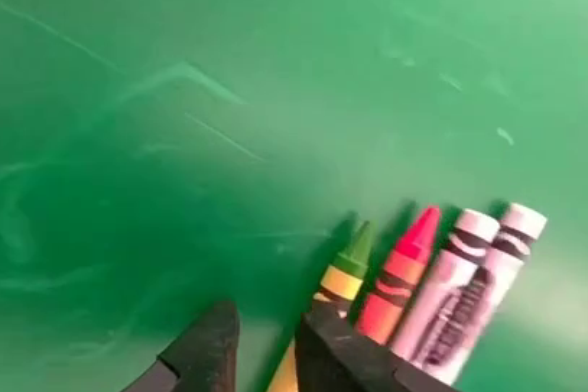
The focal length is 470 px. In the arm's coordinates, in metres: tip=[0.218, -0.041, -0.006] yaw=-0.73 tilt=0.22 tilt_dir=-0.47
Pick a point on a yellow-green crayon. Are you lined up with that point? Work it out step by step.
Yellow-green crayon: at (340, 279)
Where the gripper would land: (266, 314)
Gap right in the picture ≈ 0.017 m
Gap up in the picture ≈ 0.008 m
Picture right, in the arm's axes = (cos(yaw), sin(yaw)) = (cos(-0.73), sin(-0.73)) = (0.745, -0.667)
Picture up, in the arm's axes = (-sin(yaw), cos(yaw)) = (0.667, 0.745)
Move = gap right × picture right + gap up × picture up = 0.017 × (0.745, -0.667) + 0.008 × (0.667, 0.745) = (0.018, -0.005) m
Goal = tip + move = (0.218, -0.041) + (0.018, -0.005) = (0.236, -0.046) m
Distance to move = √(0.018² + (-0.005)²) = 0.019 m
Lined up (within 0.02 m)? 0.019 < 0.02, so yes
